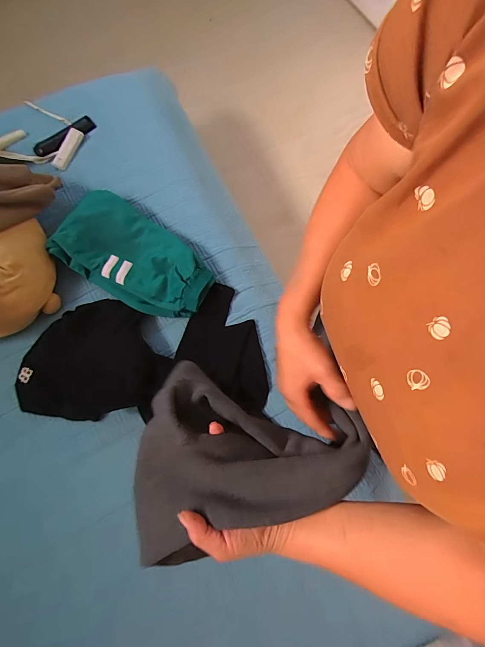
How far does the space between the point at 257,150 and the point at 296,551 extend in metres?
1.63

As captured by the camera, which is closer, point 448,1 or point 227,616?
point 448,1

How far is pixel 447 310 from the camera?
209mm

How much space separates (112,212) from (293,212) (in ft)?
3.23

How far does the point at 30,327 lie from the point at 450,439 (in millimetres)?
949

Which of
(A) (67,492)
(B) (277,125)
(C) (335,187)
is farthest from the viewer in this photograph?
(B) (277,125)

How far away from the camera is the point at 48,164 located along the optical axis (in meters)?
1.01

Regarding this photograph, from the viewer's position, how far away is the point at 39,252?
84.4cm

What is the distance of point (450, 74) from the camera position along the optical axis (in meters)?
0.17

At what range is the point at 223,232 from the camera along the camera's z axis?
978mm

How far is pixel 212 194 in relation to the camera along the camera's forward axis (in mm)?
1059

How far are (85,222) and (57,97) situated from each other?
1.744ft

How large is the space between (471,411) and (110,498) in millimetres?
847

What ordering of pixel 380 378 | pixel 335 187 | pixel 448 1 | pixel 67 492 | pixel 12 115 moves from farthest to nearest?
pixel 12 115, pixel 67 492, pixel 335 187, pixel 380 378, pixel 448 1

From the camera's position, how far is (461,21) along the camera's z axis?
0.542 ft

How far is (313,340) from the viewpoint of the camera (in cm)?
38.1

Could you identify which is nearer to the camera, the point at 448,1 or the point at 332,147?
the point at 448,1

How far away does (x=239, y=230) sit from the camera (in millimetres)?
1019

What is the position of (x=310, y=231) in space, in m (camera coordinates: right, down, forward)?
(0.080, -0.109, 0.393)

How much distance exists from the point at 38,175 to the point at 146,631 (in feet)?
4.78

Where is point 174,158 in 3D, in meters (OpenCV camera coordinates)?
(-0.215, -0.522, 1.056)

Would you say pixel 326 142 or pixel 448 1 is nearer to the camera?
pixel 448 1

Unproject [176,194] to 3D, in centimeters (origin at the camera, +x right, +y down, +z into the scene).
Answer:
(-19.6, -38.4, 99.2)
